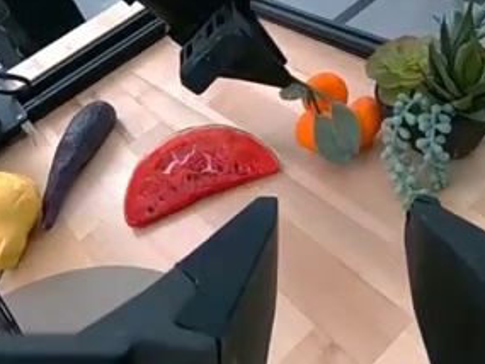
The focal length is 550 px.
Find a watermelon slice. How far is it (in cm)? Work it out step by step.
Location: (210, 157)
Edges: (126, 193), (257, 140)
Size in the image = √((257 - 126)² + (193 - 140)²) = 141 px
True size ≈ 13.3 cm
Depth = focal length × true size / size in the image = 550 × 13.3 / 141 = 51.9 cm
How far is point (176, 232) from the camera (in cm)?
49.7
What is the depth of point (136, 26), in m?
0.806
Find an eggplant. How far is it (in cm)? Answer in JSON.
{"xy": [92, 123], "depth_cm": 62.6}
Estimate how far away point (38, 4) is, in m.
2.590
